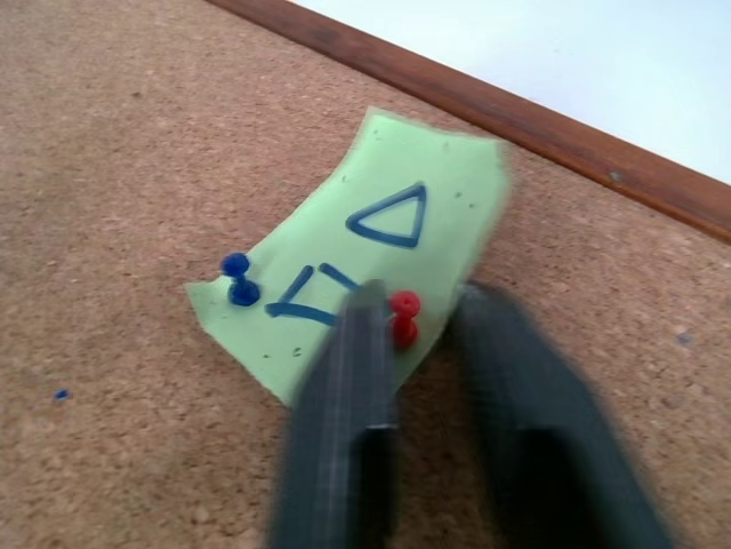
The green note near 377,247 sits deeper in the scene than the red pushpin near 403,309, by 0.025 m.
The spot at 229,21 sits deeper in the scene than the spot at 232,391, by 0.084 m.
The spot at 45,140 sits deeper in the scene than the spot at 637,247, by 0.032 m.
